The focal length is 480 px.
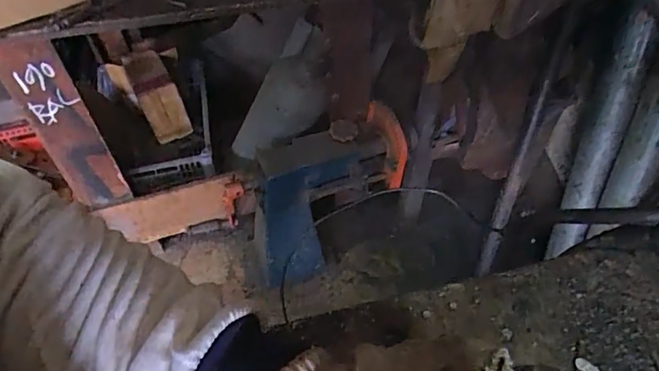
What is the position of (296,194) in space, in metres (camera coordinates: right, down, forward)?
(-0.080, 0.021, 1.179)

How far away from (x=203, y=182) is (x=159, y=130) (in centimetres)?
25.7

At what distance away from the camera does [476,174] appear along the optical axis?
1.258 metres

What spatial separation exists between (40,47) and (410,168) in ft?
2.807

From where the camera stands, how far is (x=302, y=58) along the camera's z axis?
1091mm

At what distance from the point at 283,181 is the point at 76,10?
54.5cm

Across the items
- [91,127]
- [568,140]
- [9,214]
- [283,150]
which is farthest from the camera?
[568,140]

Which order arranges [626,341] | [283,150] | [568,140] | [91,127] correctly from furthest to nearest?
[568,140] → [283,150] → [91,127] → [626,341]

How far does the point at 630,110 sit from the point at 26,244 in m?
1.025

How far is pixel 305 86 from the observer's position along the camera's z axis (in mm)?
1120

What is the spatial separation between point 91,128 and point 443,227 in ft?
3.114

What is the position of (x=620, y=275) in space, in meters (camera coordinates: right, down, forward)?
(0.250, 0.077, 0.414)

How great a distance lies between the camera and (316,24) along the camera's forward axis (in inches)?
47.33

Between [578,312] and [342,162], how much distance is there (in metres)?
0.788

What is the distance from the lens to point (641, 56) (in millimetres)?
881

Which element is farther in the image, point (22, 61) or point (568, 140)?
point (568, 140)

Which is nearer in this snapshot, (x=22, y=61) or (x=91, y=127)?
(x=22, y=61)

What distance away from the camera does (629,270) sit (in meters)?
0.415

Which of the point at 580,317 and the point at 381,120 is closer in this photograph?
the point at 580,317

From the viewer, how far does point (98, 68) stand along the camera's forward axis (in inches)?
57.43

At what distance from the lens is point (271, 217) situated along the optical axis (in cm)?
126.0

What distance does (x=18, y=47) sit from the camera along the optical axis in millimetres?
859

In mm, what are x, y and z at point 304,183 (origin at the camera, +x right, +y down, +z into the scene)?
(-60, -6, 1165)
